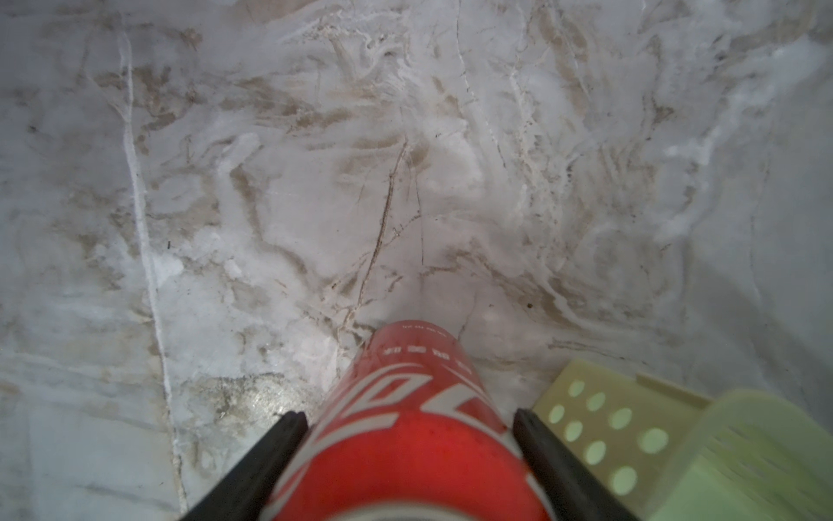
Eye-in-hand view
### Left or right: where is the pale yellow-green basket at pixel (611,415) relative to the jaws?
Right for the pale yellow-green basket at pixel (611,415).

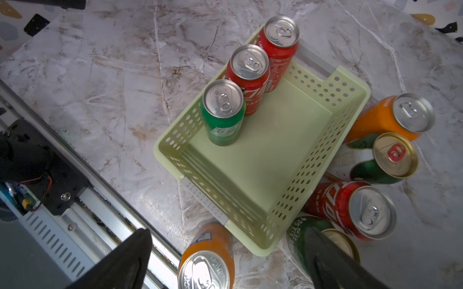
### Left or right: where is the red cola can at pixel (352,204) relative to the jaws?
Right for the red cola can at pixel (352,204).

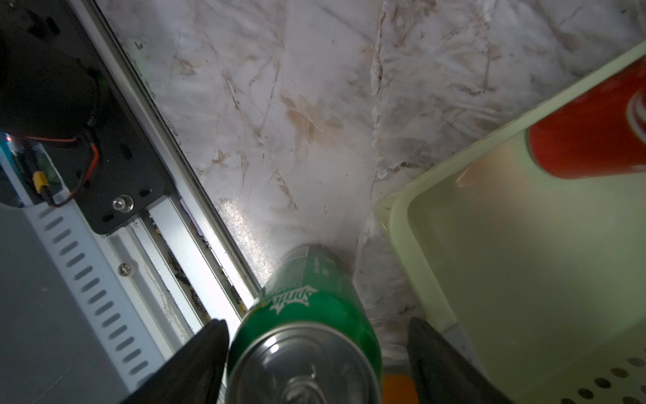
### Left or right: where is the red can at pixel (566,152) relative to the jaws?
Right for the red can at pixel (566,152).

